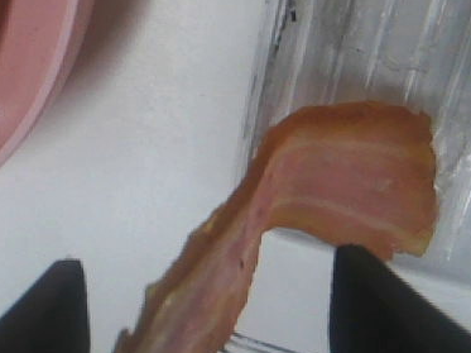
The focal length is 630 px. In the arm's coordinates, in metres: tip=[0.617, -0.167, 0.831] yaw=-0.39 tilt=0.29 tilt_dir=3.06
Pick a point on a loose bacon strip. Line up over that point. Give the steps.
Loose bacon strip: at (330, 187)
Spot straight below the gripper: (198, 298)
Offset right in the picture ≈ 0.021 m
Offset up in the picture ≈ -0.010 m, after correcting for the viewing angle (in raw pixels, the point is above the landing spot)
Picture right, in the arm's axes = (cos(yaw), sin(yaw)) = (cos(-0.39), sin(-0.39)) = (0.925, -0.380)
Picture up, in the arm's axes = (-sin(yaw), cos(yaw)) = (0.380, 0.925)
Move = offset right × picture right + offset up × picture up = 0.021 × (0.925, -0.380) + (-0.010) × (0.380, 0.925) = (0.016, -0.017) m
Target = tip + move = (0.617, -0.167) + (0.016, -0.017) = (0.633, -0.184) m
Length of the move = √(0.016² + (-0.017)²) = 0.023 m
Lined up already (within 0.02 m)? 0.023 ≥ 0.02, so no
